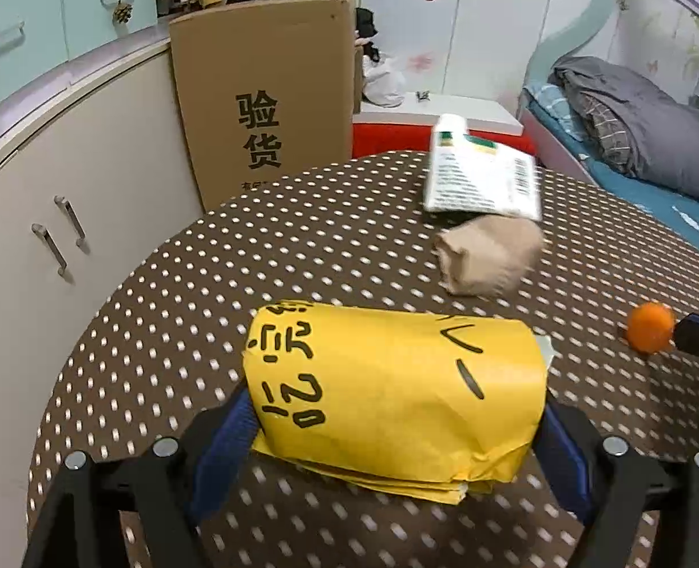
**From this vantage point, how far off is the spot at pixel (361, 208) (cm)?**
24.3 cm

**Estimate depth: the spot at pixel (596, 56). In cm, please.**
109.5 cm

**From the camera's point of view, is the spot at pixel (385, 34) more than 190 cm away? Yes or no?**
No

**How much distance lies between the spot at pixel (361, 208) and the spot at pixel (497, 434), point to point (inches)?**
7.3 in

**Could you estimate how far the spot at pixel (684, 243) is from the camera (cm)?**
22.6 cm

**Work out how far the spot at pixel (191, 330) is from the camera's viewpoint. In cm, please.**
17.5 cm

